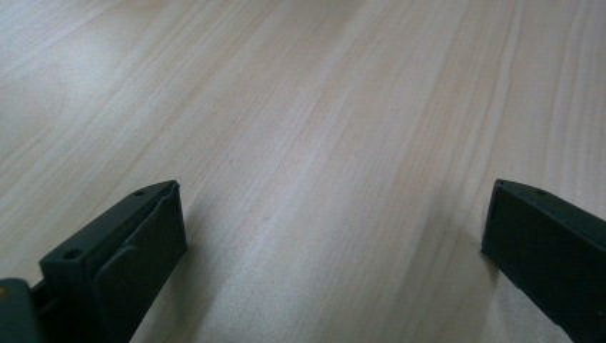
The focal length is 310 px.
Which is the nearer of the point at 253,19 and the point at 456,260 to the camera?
the point at 456,260

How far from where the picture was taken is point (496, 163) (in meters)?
0.113

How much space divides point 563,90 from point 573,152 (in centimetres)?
3.0

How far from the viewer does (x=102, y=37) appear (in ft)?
0.462

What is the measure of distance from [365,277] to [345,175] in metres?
0.036

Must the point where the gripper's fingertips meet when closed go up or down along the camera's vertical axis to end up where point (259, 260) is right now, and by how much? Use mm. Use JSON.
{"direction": "down", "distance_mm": 21}

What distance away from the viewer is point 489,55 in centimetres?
13.7

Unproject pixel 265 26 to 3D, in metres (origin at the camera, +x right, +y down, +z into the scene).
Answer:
(-0.018, -0.069, 0.146)

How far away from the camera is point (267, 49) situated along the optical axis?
0.139 meters

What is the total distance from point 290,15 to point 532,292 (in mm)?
143

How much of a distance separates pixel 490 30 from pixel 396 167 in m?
0.090

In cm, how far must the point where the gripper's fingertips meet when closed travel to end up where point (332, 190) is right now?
0.5

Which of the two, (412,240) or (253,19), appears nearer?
(412,240)

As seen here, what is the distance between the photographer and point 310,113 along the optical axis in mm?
124

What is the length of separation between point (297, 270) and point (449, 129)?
0.079 meters

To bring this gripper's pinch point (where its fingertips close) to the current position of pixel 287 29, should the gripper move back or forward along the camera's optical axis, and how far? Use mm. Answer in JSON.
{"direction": "forward", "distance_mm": 32}

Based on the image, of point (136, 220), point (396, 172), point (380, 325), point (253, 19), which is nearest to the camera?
point (136, 220)

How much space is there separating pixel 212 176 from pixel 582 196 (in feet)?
0.427

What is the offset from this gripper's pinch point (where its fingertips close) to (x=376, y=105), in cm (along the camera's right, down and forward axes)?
(2.0, -3.4, 1.2)

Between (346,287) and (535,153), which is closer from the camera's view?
(346,287)

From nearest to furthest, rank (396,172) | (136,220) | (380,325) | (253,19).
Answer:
1. (136,220)
2. (380,325)
3. (396,172)
4. (253,19)

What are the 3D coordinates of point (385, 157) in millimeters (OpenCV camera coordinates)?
(30, -5, 115)

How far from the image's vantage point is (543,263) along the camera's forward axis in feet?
0.202

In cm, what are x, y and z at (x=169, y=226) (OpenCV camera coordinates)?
(-3.4, 1.4, 7.9)

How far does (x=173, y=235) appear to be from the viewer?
0.081 metres

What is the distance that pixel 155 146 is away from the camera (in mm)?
116

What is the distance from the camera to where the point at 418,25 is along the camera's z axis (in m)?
0.146
